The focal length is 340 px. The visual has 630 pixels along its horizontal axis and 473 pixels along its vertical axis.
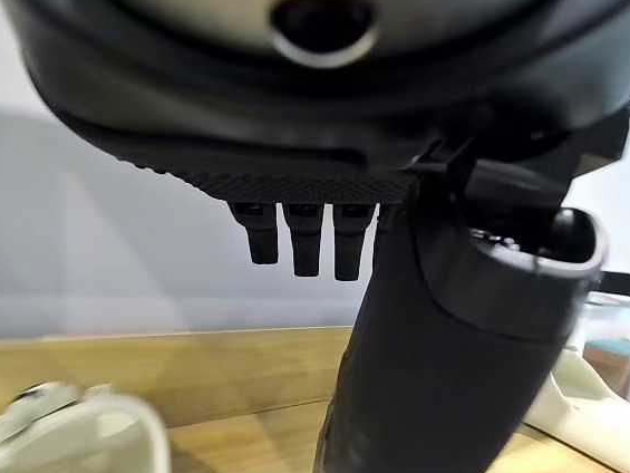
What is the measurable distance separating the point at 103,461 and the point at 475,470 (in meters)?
0.197

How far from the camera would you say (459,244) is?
5.2 cm

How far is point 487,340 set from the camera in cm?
5.5

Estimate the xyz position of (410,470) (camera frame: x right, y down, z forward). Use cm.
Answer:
(2.1, 5.2, 7.1)

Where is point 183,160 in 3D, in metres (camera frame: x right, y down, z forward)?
(-0.024, -0.014, 0.064)

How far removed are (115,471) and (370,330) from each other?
20.2cm

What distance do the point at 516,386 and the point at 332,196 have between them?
0.055 m

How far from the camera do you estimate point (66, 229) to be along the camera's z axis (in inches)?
11.52

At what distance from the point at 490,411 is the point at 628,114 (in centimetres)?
5.5

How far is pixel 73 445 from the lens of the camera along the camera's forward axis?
0.166 meters

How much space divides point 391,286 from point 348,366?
0.090 ft

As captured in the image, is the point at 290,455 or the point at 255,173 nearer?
the point at 255,173

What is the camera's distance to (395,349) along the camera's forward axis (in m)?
0.063

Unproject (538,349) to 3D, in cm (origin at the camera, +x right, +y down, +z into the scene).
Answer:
(3.8, 1.9, 5.4)

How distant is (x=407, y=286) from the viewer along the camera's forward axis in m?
0.059

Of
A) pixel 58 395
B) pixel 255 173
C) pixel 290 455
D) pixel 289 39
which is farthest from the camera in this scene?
pixel 290 455

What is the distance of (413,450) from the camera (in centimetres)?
6.9

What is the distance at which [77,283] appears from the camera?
0.979 ft

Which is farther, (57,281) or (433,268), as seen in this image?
(57,281)

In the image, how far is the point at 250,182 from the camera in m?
0.077

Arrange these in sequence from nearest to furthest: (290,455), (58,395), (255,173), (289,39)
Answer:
(289,39) → (255,173) → (58,395) → (290,455)

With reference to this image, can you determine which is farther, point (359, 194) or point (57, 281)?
point (57, 281)

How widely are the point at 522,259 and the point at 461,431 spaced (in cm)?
3.8
